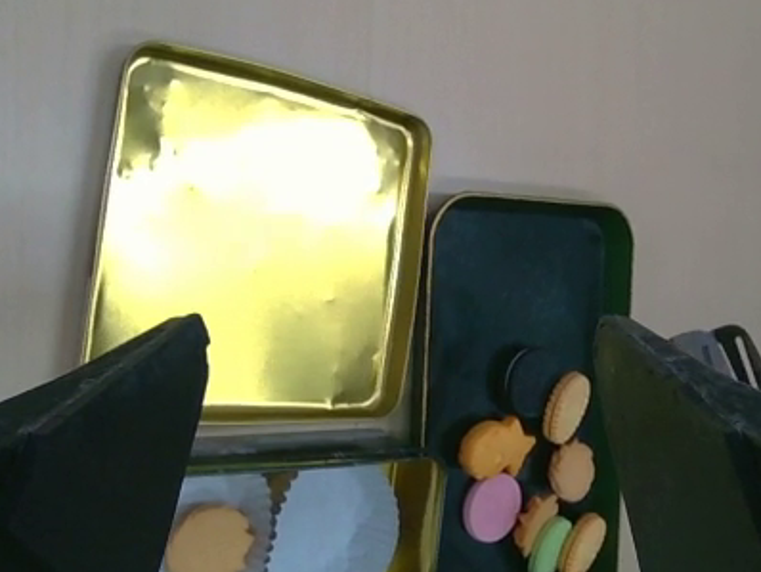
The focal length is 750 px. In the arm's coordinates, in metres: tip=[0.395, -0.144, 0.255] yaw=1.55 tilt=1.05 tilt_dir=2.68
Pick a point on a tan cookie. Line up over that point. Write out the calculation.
Tan cookie: at (570, 395)
Spot straight below the gripper: (106, 292)
Error right in the image ≈ 0.287 m
Error up in the image ≈ -0.078 m
Image right, in the arm's axes = (cos(yaw), sin(yaw)) = (cos(1.55), sin(1.55)) = (0.021, 1.000)
Image up, in the arm's axes = (-sin(yaw), cos(yaw)) = (-1.000, 0.021)
Move = error right × image right + error up × image up = 0.287 × (0.021, 1.000) + (-0.078) × (-1.000, 0.021) = (0.084, 0.285) m
New position = tip + move = (0.395, -0.144) + (0.084, 0.285) = (0.479, 0.141) m
Distance to move = √(0.084² + 0.285²) = 0.297 m
Already lined up (within 0.02 m)? 0.297 ≥ 0.02, so no
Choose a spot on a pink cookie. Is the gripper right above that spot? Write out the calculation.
Pink cookie: at (494, 500)
Spot straight below the gripper: (106, 292)
Error right in the image ≈ 0.232 m
Error up in the image ≈ -0.141 m
Image right, in the arm's axes = (cos(yaw), sin(yaw)) = (cos(1.55), sin(1.55)) = (0.021, 1.000)
Image up, in the arm's axes = (-sin(yaw), cos(yaw)) = (-1.000, 0.021)
Move = error right × image right + error up × image up = 0.232 × (0.021, 1.000) + (-0.141) × (-1.000, 0.021) = (0.146, 0.229) m
New position = tip + move = (0.395, -0.144) + (0.146, 0.229) = (0.541, 0.085) m
Distance to move = √(0.146² + 0.229²) = 0.272 m
Lined up (within 0.02 m)? 0.272 ≥ 0.02, so no
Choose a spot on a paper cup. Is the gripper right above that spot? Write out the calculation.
Paper cup: at (337, 523)
Spot straight below the gripper: (106, 292)
Error right in the image ≈ 0.116 m
Error up in the image ≈ -0.130 m
Image right, in the arm's axes = (cos(yaw), sin(yaw)) = (cos(1.55), sin(1.55)) = (0.021, 1.000)
Image up, in the arm's axes = (-sin(yaw), cos(yaw)) = (-1.000, 0.021)
Move = error right × image right + error up × image up = 0.116 × (0.021, 1.000) + (-0.130) × (-1.000, 0.021) = (0.132, 0.113) m
New position = tip + move = (0.395, -0.144) + (0.132, 0.113) = (0.527, -0.031) m
Distance to move = √(0.132² + 0.113²) = 0.174 m
Lined up (within 0.02 m)? 0.174 ≥ 0.02, so no
